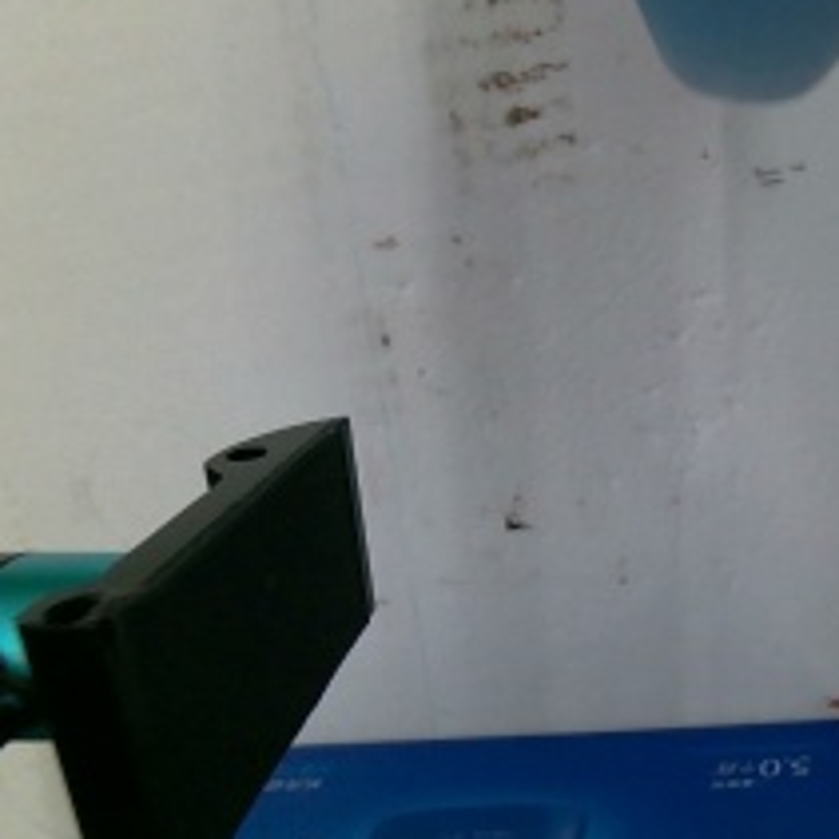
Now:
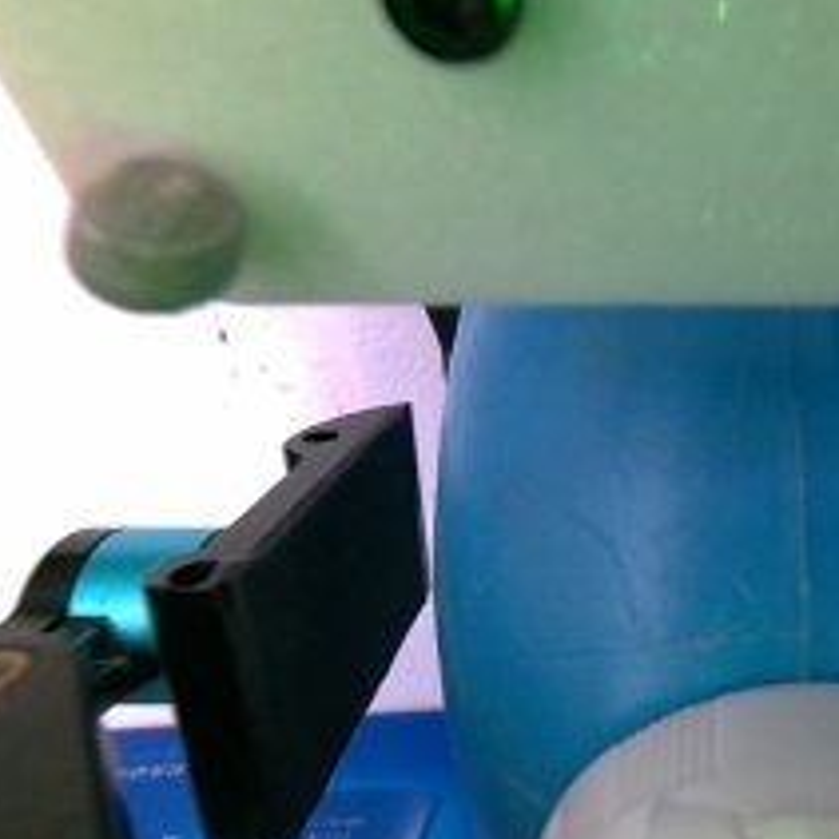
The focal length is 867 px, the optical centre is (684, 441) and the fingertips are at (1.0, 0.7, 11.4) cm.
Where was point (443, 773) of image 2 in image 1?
[586, 791]
